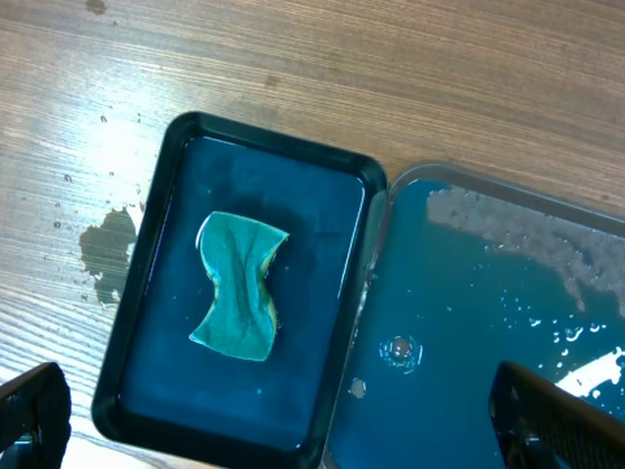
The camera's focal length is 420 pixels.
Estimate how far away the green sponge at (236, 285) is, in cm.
33.8
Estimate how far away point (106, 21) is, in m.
0.381
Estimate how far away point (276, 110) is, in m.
0.385
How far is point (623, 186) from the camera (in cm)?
39.6
